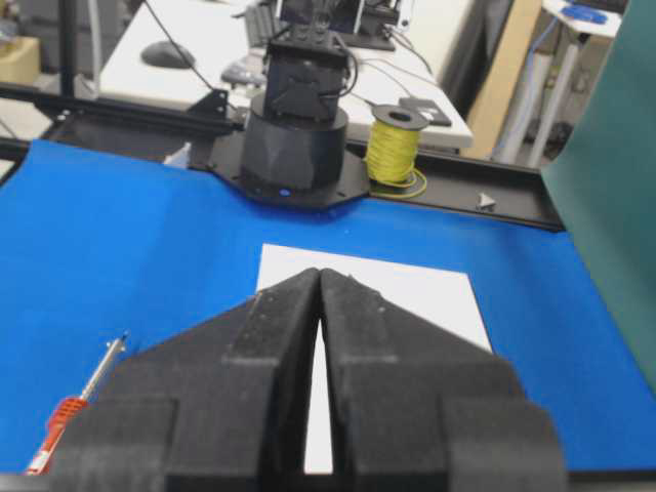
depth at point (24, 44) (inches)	100.6
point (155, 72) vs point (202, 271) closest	point (202, 271)
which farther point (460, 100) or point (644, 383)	point (460, 100)
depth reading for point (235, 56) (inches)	50.6
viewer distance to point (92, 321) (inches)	21.9
